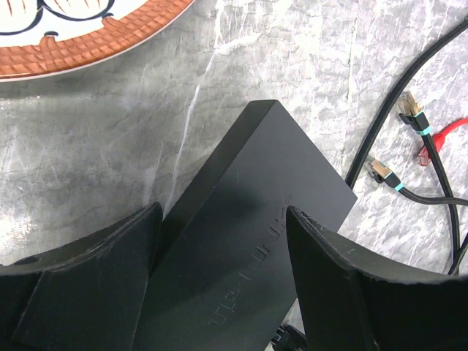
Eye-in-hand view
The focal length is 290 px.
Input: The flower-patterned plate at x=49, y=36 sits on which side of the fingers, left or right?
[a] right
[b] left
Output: b
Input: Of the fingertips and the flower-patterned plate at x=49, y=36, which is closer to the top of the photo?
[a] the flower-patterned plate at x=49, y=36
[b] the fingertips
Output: a
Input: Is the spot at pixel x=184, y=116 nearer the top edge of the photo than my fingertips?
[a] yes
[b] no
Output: a
